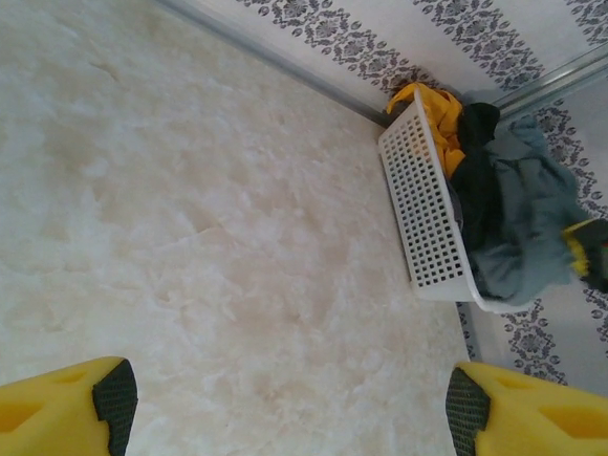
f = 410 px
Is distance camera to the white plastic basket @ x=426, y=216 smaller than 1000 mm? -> yes
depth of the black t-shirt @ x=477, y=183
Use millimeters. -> 584 mm
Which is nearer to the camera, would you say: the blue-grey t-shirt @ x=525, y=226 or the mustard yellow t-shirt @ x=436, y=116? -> the blue-grey t-shirt
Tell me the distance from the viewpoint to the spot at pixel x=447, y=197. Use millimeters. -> 566 mm
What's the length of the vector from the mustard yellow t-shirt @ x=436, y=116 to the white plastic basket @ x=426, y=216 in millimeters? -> 189 mm
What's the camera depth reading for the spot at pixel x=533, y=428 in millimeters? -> 65 mm
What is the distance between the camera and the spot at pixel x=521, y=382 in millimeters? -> 80 mm
